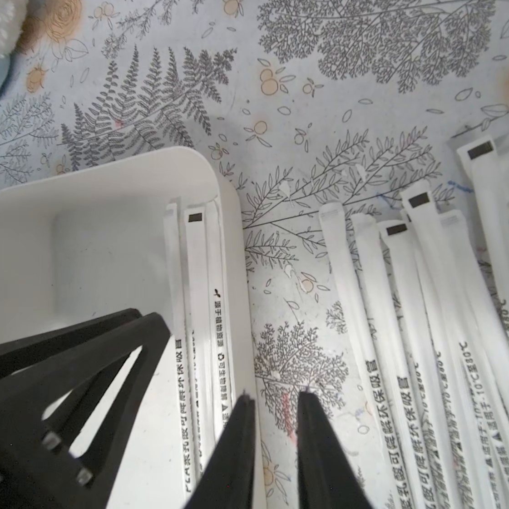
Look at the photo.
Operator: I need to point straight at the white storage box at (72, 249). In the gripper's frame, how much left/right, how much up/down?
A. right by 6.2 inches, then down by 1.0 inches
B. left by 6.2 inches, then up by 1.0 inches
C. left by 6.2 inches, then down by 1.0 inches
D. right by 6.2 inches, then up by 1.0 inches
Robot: C
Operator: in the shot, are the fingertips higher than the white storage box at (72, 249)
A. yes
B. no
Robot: B
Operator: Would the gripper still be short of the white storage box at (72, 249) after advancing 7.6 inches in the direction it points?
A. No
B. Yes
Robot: A
